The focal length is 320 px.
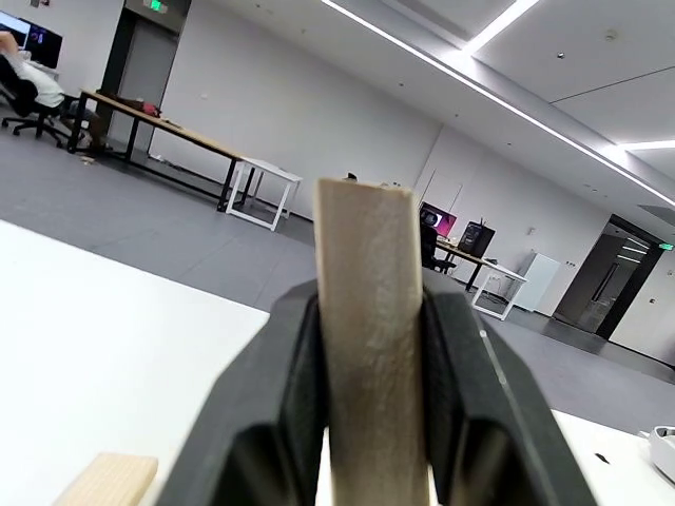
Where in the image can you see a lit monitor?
(438, 218)

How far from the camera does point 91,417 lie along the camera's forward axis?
0.858 ft

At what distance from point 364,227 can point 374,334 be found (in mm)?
24

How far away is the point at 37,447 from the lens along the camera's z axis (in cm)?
22.4

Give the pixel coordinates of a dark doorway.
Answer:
[632,269]

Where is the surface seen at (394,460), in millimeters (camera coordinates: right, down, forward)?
(9, 44, 73)

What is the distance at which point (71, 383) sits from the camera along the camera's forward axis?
282 millimetres

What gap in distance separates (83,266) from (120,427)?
0.955 feet

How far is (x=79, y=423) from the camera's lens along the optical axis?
0.253 metres

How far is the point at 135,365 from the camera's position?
331mm

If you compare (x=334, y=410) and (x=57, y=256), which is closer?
(x=334, y=410)

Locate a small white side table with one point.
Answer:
(267, 174)

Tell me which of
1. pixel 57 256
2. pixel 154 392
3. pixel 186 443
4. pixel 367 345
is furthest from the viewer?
pixel 57 256

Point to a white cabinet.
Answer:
[539, 283]

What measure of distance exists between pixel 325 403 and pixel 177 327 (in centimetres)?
40.4

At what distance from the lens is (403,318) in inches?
2.76

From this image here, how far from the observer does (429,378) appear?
7.1cm

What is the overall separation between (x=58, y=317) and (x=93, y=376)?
101mm

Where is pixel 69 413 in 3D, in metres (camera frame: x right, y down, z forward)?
(-0.232, 0.117, 0.257)

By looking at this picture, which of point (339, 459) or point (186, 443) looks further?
point (339, 459)

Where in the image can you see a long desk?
[159, 121]

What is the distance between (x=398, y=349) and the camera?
0.231 ft
